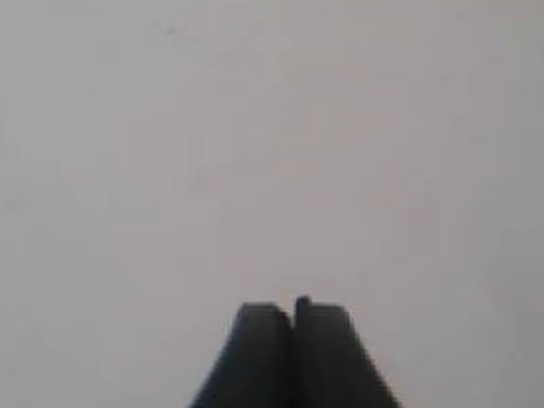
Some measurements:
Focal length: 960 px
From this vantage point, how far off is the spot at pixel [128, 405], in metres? About 0.244 metres
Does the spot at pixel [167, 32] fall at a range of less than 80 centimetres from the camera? Yes
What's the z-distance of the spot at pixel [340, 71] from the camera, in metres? About 0.296 metres
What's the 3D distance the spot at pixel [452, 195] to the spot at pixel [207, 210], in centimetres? About 6.8 centimetres
